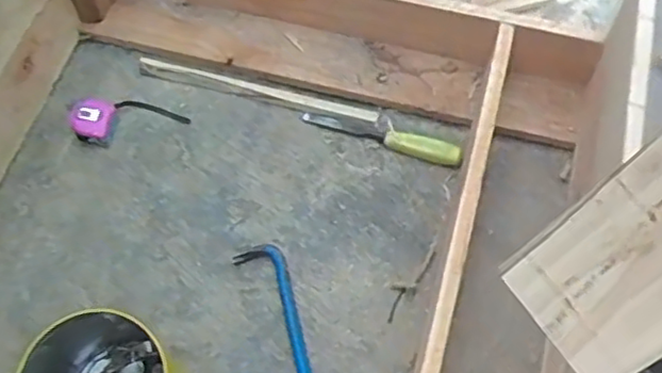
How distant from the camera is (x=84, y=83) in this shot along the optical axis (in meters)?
0.995

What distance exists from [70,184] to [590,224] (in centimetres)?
68.2

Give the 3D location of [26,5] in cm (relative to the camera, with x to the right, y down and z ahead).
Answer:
(-39.1, -23.2, 90.1)

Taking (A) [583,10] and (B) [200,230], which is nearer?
(B) [200,230]

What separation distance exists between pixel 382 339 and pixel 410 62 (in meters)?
0.407

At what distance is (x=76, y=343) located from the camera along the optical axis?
856 mm

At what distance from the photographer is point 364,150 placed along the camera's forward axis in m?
0.977

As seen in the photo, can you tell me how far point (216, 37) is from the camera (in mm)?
1033

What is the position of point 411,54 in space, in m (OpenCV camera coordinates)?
(0.118, -0.194, 1.034)

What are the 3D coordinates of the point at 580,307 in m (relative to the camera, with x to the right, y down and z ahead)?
(0.181, 0.088, 0.510)

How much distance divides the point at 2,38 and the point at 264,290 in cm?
44.9

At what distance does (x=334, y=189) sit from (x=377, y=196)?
0.192 feet

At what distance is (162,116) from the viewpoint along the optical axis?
97.9cm

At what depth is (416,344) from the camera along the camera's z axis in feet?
2.846

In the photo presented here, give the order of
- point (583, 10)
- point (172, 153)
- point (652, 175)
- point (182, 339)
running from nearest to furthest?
point (652, 175), point (182, 339), point (172, 153), point (583, 10)

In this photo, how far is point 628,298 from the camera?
496mm

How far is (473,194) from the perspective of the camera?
0.817 m

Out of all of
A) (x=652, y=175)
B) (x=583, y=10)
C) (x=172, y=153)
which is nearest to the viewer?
(x=652, y=175)

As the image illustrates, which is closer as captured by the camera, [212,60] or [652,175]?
[652,175]

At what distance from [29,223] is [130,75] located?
0.253m

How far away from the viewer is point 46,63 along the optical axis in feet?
3.172

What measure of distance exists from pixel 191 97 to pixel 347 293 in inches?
14.19
